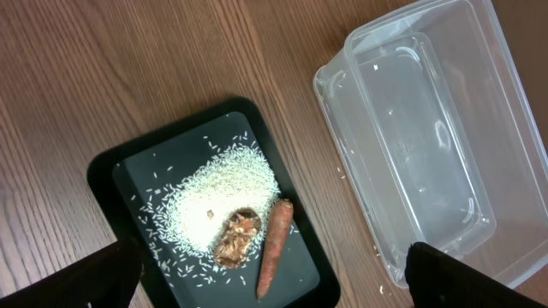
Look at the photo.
TCP lateral offset to the black tray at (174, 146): Left 0.117 meters.
the carrot distance from fingertips: 0.233 meters.
forward reach from the fingertips to the black tray: 0.223 meters.
